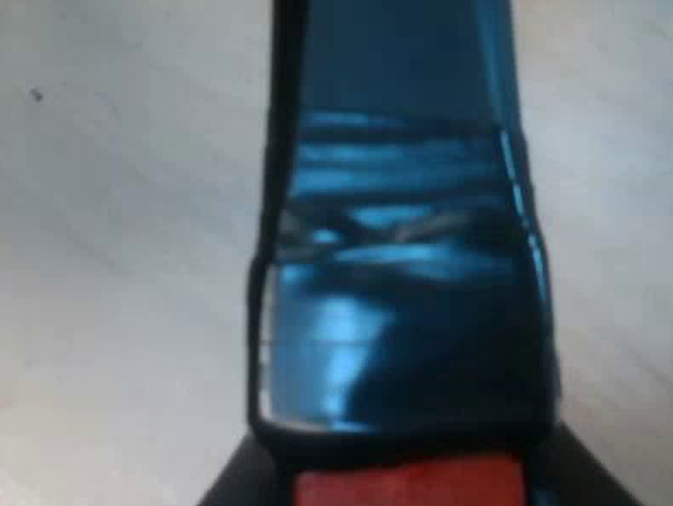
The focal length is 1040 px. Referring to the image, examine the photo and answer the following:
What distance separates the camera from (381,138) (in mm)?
91

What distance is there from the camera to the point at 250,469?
9.2 centimetres

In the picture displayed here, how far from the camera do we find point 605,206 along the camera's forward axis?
266 mm

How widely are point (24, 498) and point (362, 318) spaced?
0.628 ft

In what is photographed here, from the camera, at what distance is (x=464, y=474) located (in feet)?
0.285

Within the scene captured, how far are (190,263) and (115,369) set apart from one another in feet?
0.105

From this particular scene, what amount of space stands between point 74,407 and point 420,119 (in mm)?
191

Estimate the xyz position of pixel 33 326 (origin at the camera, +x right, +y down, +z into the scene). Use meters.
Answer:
(-0.076, 0.018, 0.267)

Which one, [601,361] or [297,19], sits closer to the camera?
[297,19]

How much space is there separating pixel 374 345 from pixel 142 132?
202 mm

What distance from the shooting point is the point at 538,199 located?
26.7cm

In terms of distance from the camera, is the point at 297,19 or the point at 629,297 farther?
the point at 629,297

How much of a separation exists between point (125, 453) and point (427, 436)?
0.183 m

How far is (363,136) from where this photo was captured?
91 millimetres

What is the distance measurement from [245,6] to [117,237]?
0.238ft

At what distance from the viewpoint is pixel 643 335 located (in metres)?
0.257

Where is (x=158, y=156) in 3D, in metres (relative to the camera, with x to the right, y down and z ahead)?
(-0.047, -0.025, 0.277)

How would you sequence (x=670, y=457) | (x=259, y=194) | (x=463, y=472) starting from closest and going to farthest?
(x=463, y=472) → (x=670, y=457) → (x=259, y=194)

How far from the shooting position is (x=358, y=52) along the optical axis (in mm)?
92

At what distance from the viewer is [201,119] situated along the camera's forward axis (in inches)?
10.98

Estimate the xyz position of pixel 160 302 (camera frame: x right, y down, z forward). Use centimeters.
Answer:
(-4.4, 1.2, 26.6)

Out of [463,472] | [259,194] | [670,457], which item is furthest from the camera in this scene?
[259,194]

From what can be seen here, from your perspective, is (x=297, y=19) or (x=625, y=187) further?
(x=625, y=187)
